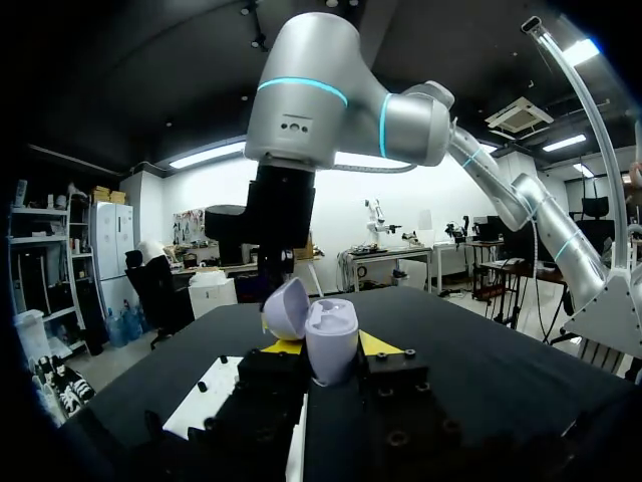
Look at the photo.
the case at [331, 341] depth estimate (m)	0.09
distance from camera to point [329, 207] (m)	3.10
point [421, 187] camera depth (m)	3.20
